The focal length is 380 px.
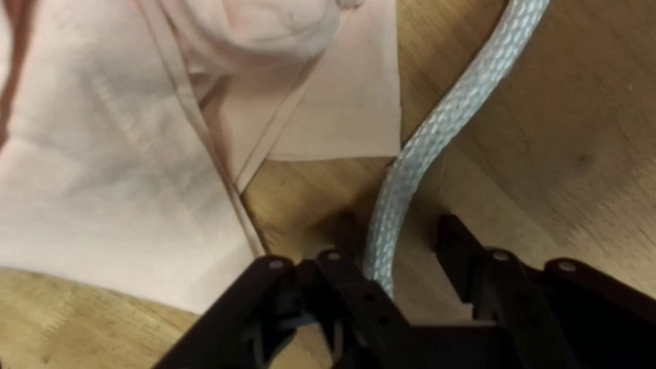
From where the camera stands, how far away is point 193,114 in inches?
5.02

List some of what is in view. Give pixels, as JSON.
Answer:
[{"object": "rope", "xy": [451, 118]}]

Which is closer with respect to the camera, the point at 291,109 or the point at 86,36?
the point at 86,36

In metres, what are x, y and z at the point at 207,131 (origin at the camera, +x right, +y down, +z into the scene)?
(-0.044, -0.020, 0.136)

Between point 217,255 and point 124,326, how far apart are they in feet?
0.24

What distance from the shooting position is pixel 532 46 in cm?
14.9

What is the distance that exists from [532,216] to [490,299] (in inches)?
3.18

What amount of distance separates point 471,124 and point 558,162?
0.04 m

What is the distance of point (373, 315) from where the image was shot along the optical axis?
0.294 ft

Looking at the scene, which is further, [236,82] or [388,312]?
[236,82]

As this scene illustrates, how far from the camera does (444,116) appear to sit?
150mm

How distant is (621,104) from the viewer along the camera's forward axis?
156 mm

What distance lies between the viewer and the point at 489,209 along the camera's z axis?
0.17 m

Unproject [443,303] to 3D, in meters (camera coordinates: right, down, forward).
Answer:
(0.055, 0.057, 0.183)

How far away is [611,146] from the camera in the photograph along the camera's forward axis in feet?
0.53

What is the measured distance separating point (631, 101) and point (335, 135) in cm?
12.3

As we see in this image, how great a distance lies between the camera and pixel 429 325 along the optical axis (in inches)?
3.76

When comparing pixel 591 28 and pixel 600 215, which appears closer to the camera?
pixel 591 28
